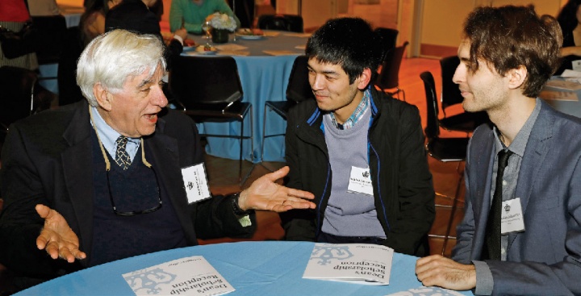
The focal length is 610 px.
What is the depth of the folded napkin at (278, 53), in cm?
524.6
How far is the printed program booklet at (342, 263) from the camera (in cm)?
172.1
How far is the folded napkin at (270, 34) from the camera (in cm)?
671.5
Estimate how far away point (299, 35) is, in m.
6.66
